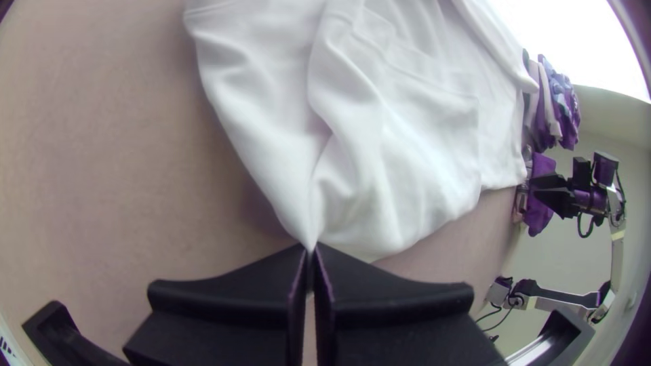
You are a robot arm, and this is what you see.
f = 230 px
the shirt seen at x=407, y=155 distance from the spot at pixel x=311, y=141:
7.4 cm
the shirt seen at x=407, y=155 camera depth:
15.3 cm
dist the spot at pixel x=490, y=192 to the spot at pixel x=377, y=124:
29.0 cm
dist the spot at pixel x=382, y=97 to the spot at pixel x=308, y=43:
6.4 cm
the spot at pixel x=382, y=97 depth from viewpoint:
15.1 cm
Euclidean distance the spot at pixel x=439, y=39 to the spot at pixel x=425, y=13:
3.2 cm
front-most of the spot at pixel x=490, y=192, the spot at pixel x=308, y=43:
the spot at pixel x=308, y=43
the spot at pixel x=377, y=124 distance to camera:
13.7 cm
